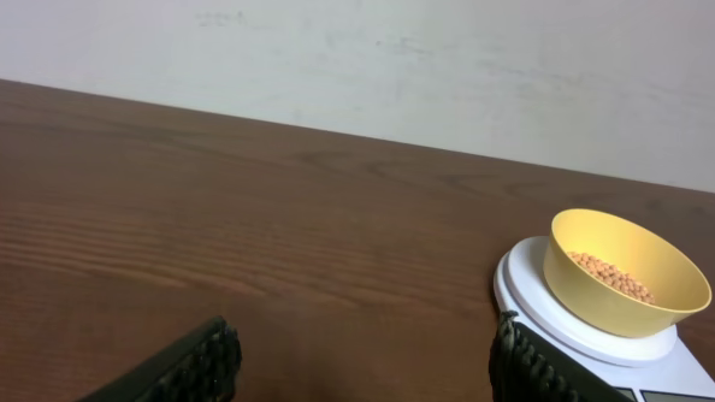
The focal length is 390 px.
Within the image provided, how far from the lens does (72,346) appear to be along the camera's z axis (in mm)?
251

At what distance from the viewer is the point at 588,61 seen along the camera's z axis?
0.558 m

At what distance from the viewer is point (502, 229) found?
0.460 metres

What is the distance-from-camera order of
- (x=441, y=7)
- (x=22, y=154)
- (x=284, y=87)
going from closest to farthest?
1. (x=22, y=154)
2. (x=441, y=7)
3. (x=284, y=87)

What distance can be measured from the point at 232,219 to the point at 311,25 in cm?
29.9

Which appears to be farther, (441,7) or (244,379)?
(441,7)

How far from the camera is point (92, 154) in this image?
0.443 m

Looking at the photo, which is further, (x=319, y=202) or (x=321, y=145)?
(x=321, y=145)

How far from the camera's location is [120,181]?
410 millimetres

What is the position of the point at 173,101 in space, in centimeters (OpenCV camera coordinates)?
(-27.1, -14.7, 58.6)

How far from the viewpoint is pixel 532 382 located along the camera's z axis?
76 millimetres

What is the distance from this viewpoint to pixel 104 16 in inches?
20.72

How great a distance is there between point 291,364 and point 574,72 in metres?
0.560

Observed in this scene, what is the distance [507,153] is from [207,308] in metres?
0.519

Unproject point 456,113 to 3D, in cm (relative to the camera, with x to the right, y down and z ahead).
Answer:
(15.3, -13.4, 59.9)

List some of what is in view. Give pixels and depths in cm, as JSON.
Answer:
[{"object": "bowl", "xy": [613, 294], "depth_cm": 25.9}]

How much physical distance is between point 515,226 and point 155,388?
0.460 m

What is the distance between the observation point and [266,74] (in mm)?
566
